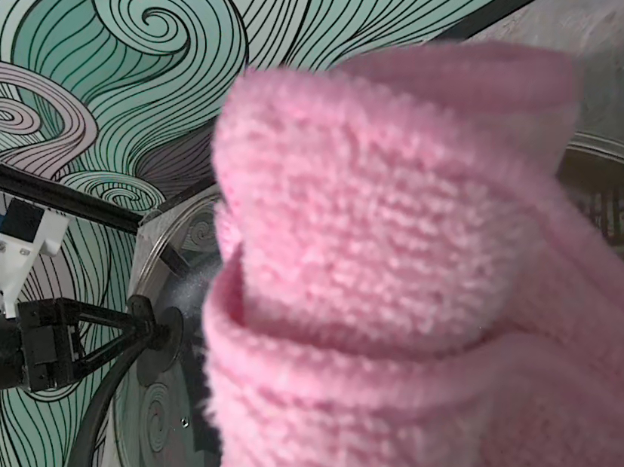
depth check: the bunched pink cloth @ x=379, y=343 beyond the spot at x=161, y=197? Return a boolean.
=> false
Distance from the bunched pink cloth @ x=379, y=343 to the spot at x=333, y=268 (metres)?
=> ~0.010 metres
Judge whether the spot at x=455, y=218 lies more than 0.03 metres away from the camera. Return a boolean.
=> true
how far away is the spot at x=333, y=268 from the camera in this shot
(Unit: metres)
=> Roughly 0.057 metres.
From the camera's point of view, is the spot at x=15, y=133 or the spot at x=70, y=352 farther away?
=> The spot at x=15, y=133 is the more distant one.
